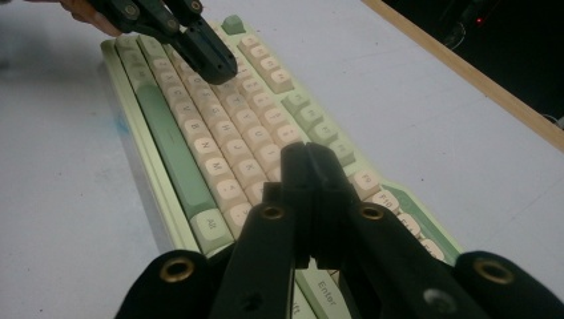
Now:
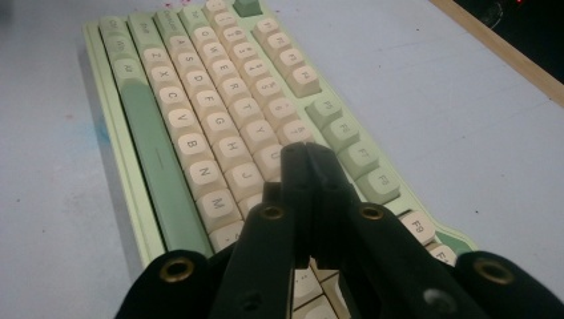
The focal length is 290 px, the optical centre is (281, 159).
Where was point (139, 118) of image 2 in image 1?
[152, 109]
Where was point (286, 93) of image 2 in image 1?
[266, 90]
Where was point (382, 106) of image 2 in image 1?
[346, 103]
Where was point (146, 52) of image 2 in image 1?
[155, 61]
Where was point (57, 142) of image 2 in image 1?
[86, 132]
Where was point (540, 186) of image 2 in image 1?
[474, 161]
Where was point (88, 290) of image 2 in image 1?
[119, 234]
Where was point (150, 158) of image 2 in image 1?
[164, 136]
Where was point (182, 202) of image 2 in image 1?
[190, 166]
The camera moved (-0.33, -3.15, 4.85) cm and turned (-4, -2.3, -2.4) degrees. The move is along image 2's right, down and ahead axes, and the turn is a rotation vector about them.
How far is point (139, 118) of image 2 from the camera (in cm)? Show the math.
Same point in image 1: (152, 109)
Lens distortion: small
Corrected for the turn = (152, 109) rotated by (4, 2.3, 2.4) degrees = (166, 84)
Shift in y = 84 − 118 = -34 px
Pixels from centre = 84 − 159 = -75 px
Depth = (focal length × move down − pixels from centre × move ahead) / shift = (290 × (-3.15) − (-75) × 4.85) / (-34) = (-913.5 − (-363.75)) / (-34) = -549.75 / (-34) = 16.2 cm
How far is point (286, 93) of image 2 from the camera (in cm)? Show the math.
Same point in image 1: (266, 90)
Lens distortion: small
Corrected for the turn = (266, 90) rotated by (4, 2.3, 2.4) degrees = (281, 68)
Shift in y = 68 − 93 = -25 px
Pixels from centre = 68 − 159 = -91 px
Depth = (focal length × move down − pixels from centre × move ahead) / shift = (290 × (-3.15) − (-91) × 4.85) / (-25) = (-913.5 − (-441.35)) / (-25) = -472.15 / (-25) = 18.9 cm
